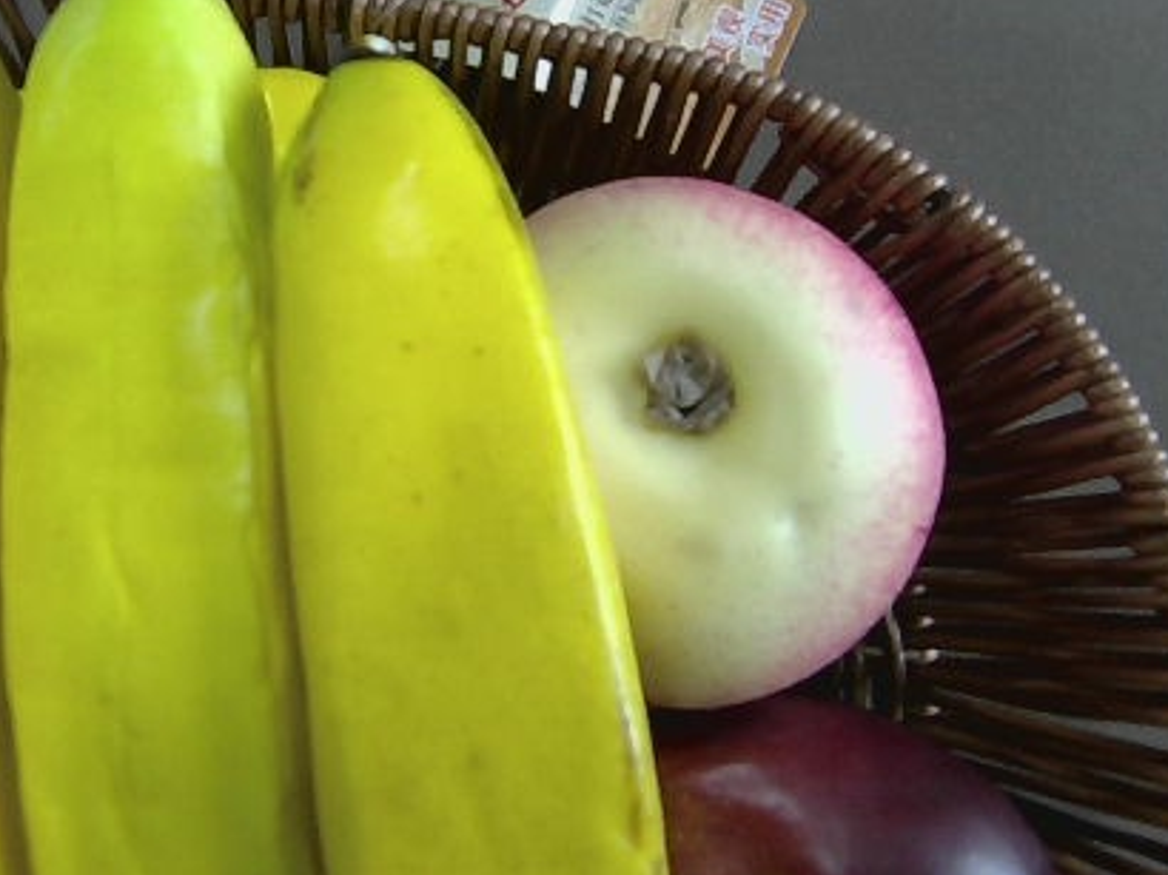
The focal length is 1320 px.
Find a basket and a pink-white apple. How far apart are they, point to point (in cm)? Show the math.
Basket: at (1052, 642), depth ≈ 21.8 cm
Pink-white apple: at (747, 369), depth ≈ 17.8 cm
Offset across the image ≈ 7.5 cm
Depth offset = 21.8 - 17.8 = 4.0 cm
Distance = √(offset across the image² + depth offset²) = √(7.5² + 4.0²) = 8.5 cm
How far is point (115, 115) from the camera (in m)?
0.164
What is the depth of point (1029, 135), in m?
0.257
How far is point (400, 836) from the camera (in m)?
0.140
